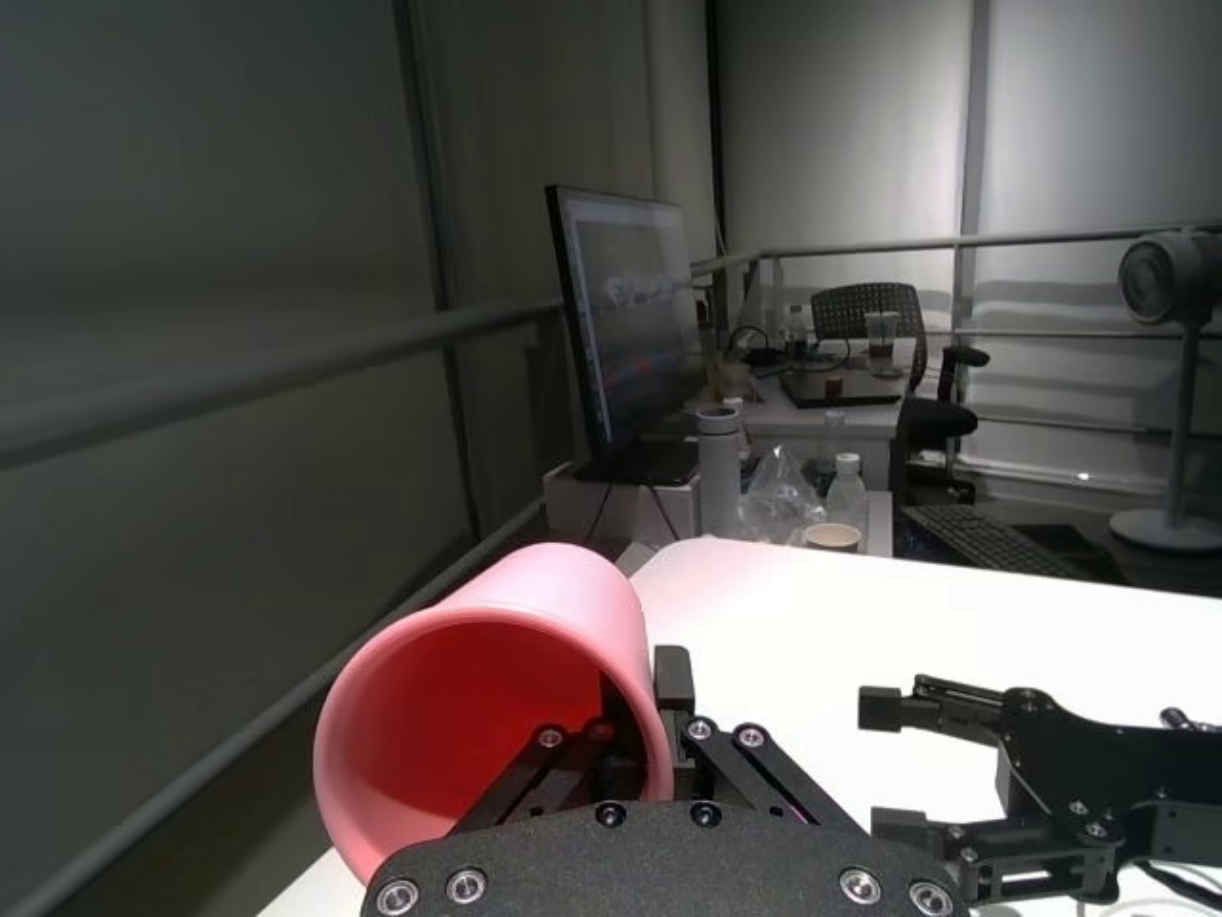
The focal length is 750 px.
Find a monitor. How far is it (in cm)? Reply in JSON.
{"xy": [621, 247], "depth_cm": 112.8}
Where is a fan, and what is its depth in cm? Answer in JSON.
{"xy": [1169, 268], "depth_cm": 206.1}
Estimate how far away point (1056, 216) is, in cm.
251.7
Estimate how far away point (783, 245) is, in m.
3.012
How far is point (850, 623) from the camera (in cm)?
61.3
